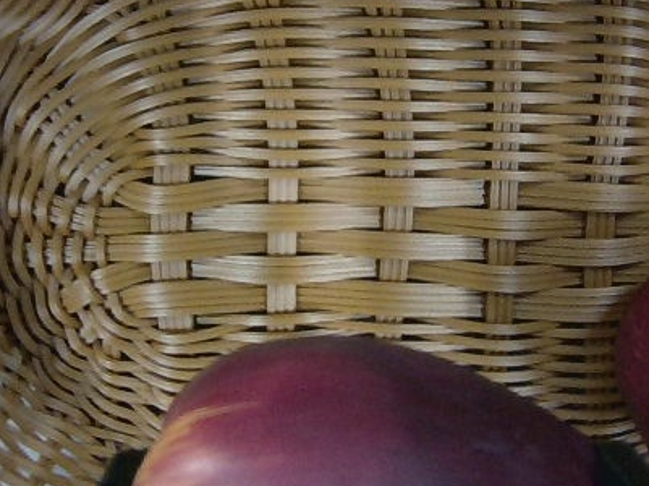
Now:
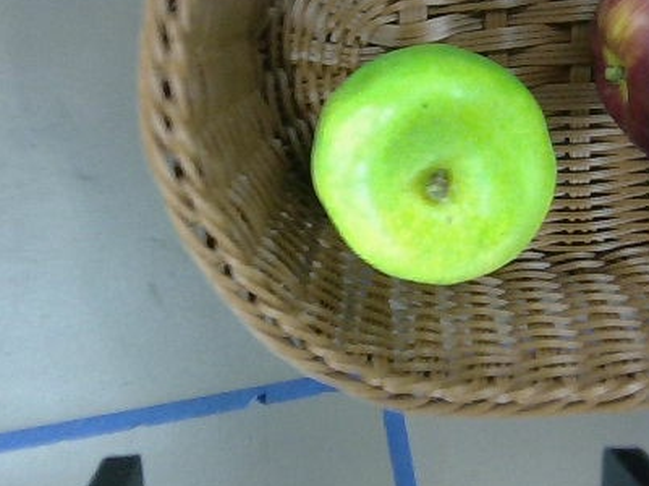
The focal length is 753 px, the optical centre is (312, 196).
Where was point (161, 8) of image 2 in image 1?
out of view
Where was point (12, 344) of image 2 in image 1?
out of view
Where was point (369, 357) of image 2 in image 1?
out of view
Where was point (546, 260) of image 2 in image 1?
out of view
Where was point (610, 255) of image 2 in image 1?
out of view
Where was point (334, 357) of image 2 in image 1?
out of view
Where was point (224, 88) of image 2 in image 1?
out of view
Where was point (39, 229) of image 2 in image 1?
out of view
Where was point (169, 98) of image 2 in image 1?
out of view
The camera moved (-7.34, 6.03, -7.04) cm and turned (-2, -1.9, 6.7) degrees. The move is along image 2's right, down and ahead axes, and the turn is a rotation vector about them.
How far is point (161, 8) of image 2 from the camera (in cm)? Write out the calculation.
Same point in image 1: out of view, so can't triangulate
Estimated depth ≈ 23.2 cm
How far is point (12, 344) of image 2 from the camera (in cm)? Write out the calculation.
Same point in image 1: out of view, so can't triangulate
Estimated depth ≈ 33.0 cm
